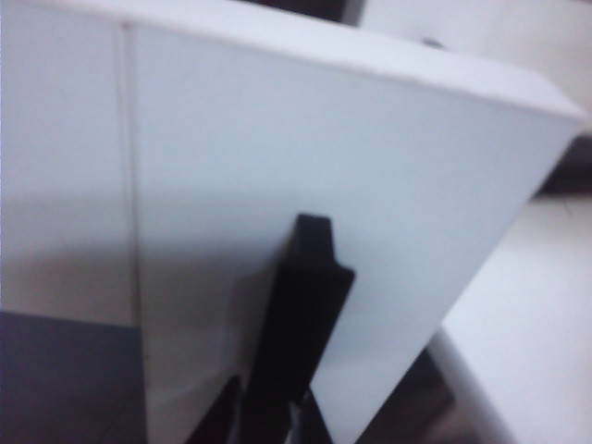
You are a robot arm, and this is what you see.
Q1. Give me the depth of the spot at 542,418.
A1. 15.7 cm

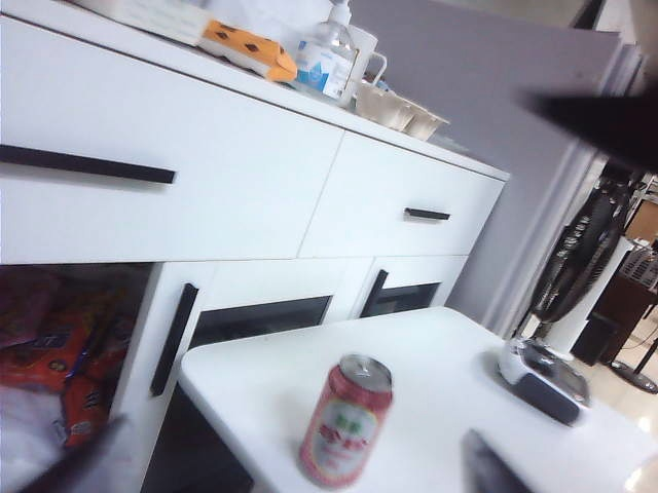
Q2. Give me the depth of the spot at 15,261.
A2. 38.2 cm

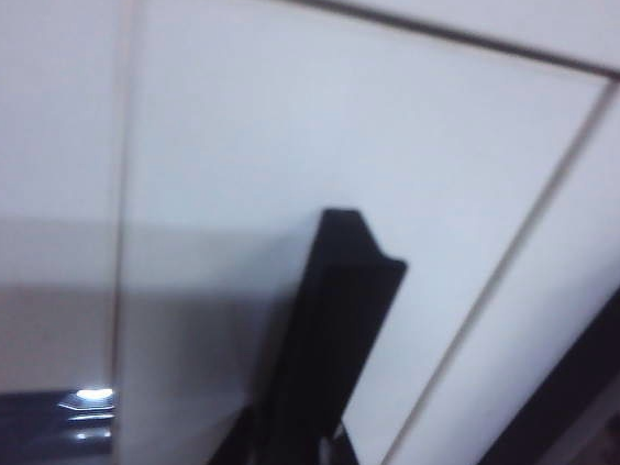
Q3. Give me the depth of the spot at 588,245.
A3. 9.2 cm

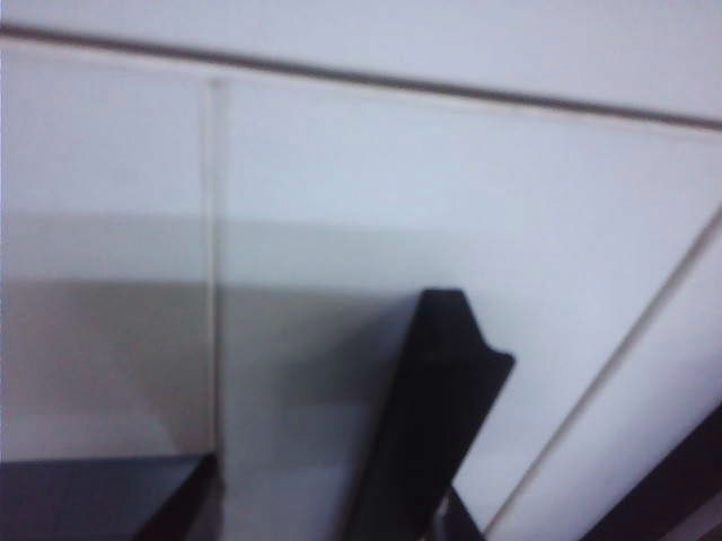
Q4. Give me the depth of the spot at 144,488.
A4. 9.4 cm

